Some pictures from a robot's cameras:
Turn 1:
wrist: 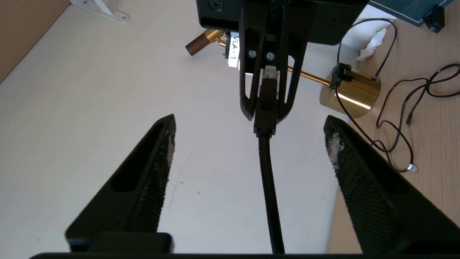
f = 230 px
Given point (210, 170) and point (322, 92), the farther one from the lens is point (322, 92).
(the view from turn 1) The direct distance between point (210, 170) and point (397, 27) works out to 60.8 cm.
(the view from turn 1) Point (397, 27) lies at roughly 60.2 cm from the camera.
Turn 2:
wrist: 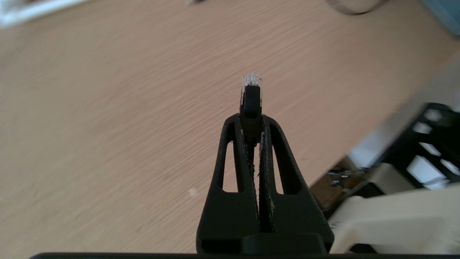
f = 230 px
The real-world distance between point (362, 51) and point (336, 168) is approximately 25.8 cm.
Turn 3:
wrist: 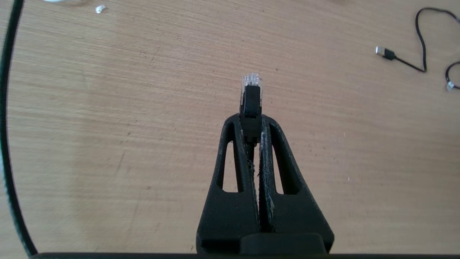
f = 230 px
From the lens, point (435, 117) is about 35.4 cm away.
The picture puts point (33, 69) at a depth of 20.2 cm.
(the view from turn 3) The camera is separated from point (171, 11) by 25.3 cm.
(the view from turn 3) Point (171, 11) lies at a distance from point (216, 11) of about 5.2 cm.
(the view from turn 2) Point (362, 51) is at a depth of 46.8 cm.
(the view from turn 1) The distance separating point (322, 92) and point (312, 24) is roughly 54.3 cm.
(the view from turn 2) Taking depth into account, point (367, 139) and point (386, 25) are 30.1 cm apart.
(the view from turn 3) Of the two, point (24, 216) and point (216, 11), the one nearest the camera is point (24, 216).
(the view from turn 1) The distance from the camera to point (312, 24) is 15.6 cm.
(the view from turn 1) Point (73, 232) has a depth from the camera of 4.8 cm.
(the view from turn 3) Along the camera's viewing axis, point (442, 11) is 40.6 cm out.
